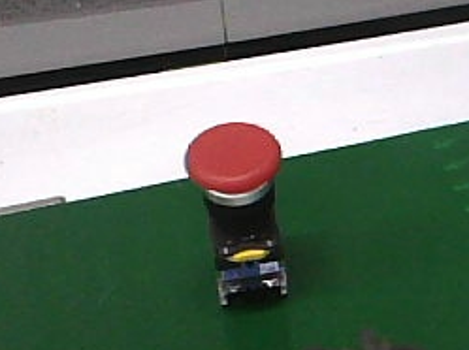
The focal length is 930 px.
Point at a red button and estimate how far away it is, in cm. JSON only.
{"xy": [232, 159], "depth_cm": 36.0}
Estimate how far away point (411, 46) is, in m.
0.655
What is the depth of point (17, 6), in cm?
57.7
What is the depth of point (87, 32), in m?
0.605
